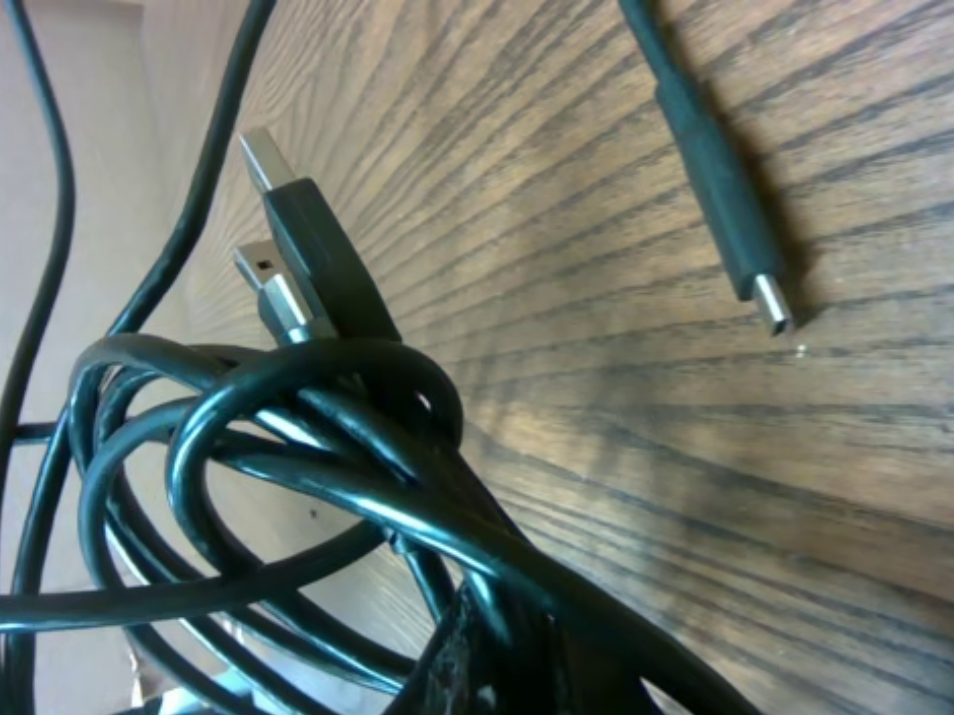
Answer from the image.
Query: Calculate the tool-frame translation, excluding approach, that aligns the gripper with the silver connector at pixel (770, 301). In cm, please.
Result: right by 3.1, up by 4.1
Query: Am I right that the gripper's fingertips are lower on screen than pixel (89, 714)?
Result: no
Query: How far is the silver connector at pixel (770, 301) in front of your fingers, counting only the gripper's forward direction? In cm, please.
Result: 1.6
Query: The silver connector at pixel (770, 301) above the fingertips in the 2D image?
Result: yes
